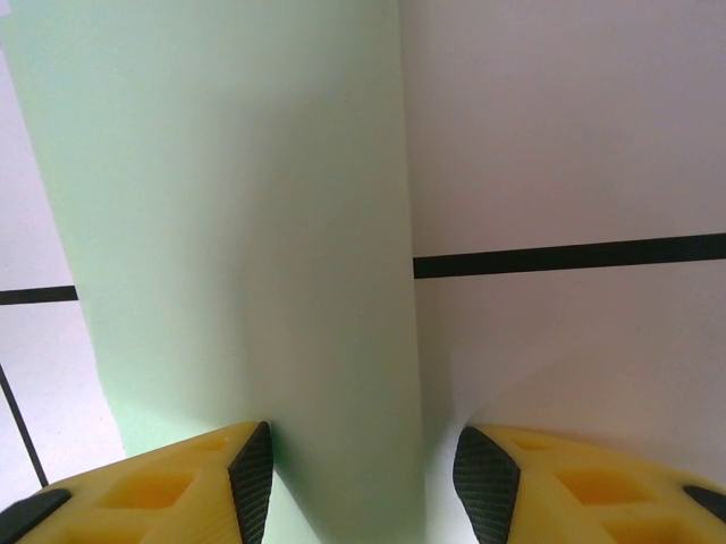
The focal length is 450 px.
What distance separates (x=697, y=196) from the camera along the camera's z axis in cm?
6.5

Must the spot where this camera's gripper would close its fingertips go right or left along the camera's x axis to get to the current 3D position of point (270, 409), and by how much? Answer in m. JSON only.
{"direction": "left", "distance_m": 0.023}

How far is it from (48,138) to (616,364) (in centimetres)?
12.5

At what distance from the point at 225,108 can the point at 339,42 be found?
2.5 centimetres

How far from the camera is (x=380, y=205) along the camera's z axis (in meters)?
0.079

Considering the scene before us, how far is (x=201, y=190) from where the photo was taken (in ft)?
0.292

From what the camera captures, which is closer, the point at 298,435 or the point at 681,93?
the point at 681,93

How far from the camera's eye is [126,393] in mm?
116

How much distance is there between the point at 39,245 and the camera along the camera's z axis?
0.110 metres

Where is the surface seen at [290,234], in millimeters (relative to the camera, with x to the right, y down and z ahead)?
(-14, -8, 85)

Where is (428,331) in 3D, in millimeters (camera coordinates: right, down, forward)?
(12, 10, 84)

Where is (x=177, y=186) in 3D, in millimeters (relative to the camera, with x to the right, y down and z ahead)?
(-38, -18, 91)

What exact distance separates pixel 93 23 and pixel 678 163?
0.106 m

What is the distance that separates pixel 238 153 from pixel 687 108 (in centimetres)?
7.2

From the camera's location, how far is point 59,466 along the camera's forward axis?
0.448 feet

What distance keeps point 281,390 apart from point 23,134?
83 mm

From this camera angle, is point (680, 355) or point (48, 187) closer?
point (680, 355)

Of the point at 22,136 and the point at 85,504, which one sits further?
the point at 22,136

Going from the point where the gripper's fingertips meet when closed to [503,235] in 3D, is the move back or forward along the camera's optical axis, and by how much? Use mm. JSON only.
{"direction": "back", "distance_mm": 18}

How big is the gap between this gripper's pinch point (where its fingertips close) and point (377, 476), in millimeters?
10

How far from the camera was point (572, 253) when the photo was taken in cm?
7.2

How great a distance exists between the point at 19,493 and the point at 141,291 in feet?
0.341

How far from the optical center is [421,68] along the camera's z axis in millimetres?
71

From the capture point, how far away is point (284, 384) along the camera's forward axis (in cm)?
9.6

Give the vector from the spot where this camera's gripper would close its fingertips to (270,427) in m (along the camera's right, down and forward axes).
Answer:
(-0.023, 0.000, 0.009)
